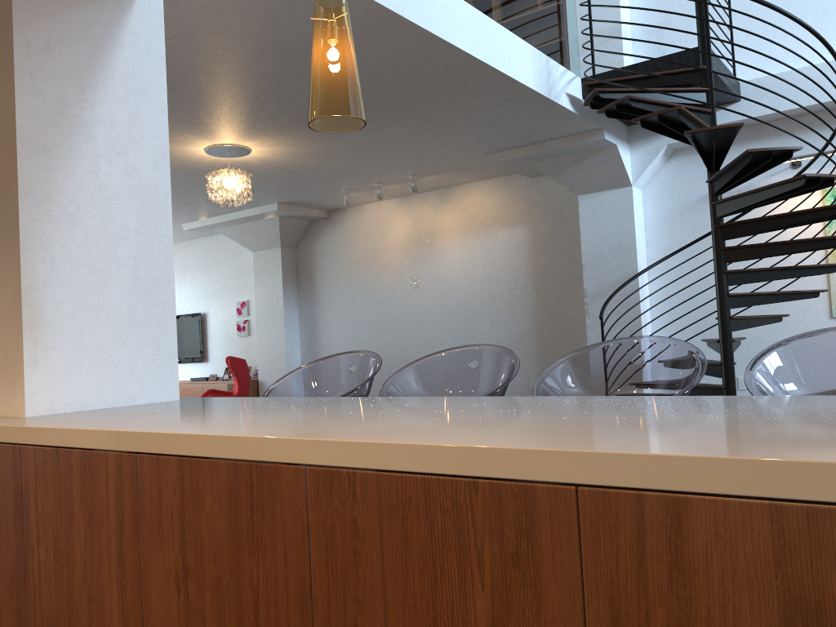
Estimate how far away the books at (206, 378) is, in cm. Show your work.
Opposite edges: (190, 379), (218, 377)
Actual size ≈ 46.1 cm
Apparent size = sqrt((218 - 190)^2 + (379 - 377)^2) = 28 px
Focal length ≈ 720 px
Distance from the camera = focal length * actual size / apparent size = 720 * 46.1 / 28 = 1185.4 cm
